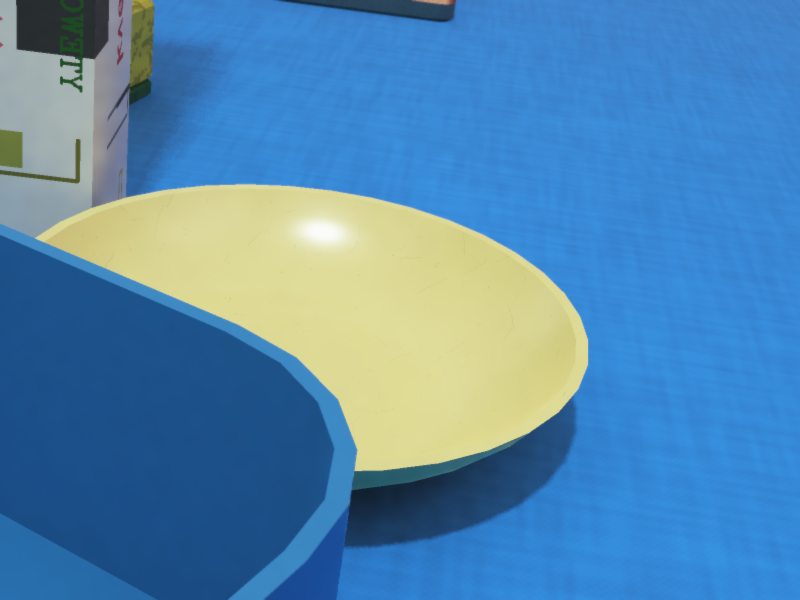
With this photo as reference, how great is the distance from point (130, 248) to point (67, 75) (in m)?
0.049

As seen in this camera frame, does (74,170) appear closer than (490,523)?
No

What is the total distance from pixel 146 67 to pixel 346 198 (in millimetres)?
162

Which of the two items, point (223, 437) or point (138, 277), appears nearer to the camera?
point (223, 437)

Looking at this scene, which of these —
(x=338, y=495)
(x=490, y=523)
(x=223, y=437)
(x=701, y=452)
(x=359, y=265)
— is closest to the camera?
(x=338, y=495)

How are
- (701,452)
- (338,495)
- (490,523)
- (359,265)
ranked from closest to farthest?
(338,495)
(490,523)
(701,452)
(359,265)

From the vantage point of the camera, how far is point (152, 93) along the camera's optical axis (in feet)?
1.648

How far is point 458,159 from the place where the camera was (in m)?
0.482

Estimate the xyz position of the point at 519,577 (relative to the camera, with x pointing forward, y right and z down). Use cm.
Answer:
(26.6, 2.5, 5.9)

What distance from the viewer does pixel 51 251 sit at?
22.5cm

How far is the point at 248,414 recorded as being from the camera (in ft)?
0.689

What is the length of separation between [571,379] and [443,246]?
80 mm

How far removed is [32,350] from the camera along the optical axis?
23.4cm

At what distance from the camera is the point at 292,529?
0.678 ft

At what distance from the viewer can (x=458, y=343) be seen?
337 mm

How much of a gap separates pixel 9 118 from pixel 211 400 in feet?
0.487

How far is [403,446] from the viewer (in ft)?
0.973

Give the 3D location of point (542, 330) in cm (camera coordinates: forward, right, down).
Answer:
(32.3, 3.7, 0.8)

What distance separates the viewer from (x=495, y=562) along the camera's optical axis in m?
0.269

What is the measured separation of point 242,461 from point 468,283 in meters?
0.145

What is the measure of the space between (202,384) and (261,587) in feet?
0.219

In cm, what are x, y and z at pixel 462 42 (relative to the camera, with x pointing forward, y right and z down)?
(62.8, 3.1, -12.9)
